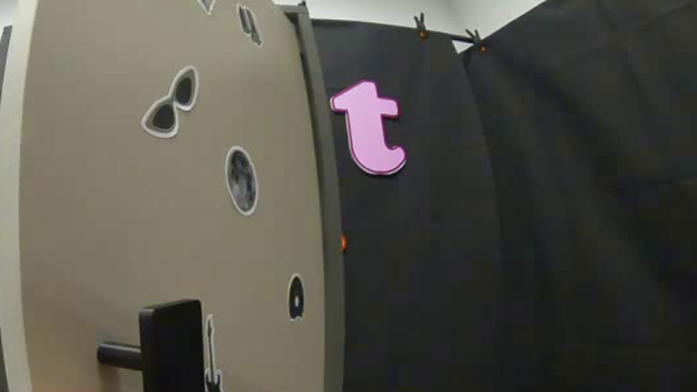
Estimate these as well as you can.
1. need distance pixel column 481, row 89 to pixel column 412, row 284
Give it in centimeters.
70.0 cm.
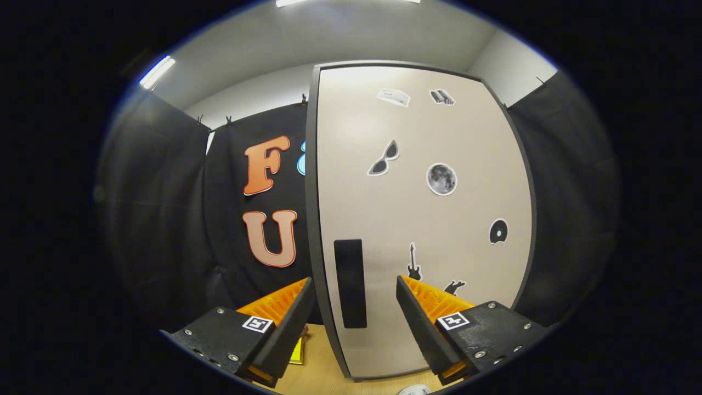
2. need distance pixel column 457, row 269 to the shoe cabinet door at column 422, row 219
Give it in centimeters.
10.6 cm.
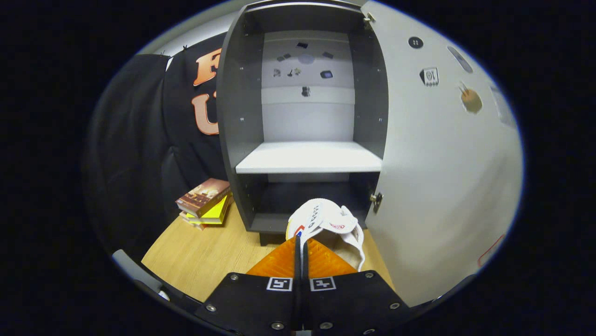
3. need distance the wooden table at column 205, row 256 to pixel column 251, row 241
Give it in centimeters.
18.9 cm.
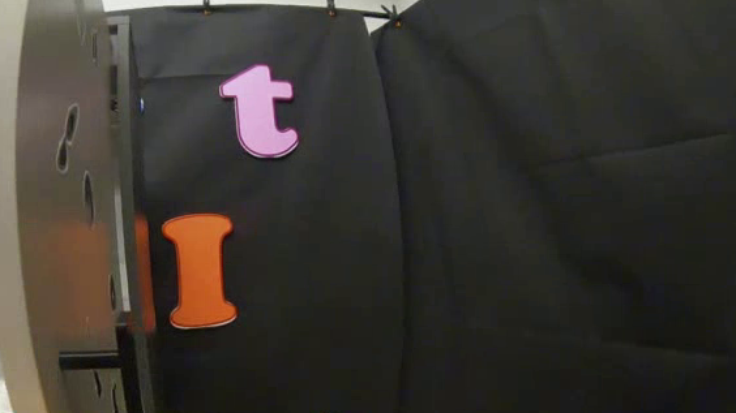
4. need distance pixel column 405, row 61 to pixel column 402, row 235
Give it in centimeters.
55.3 cm.
